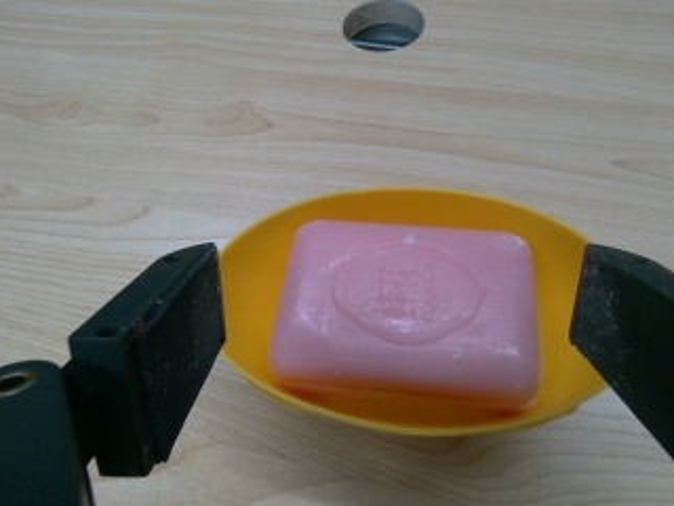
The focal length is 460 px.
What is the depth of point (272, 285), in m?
0.16
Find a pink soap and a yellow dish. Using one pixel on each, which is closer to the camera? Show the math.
Pink soap: pixel (405, 310), depth ≈ 13.3 cm
Yellow dish: pixel (258, 275), depth ≈ 15.4 cm
Compare the depths: 13.3 < 15.4
Answer: pink soap
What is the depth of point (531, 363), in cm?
12.5
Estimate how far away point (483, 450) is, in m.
0.16
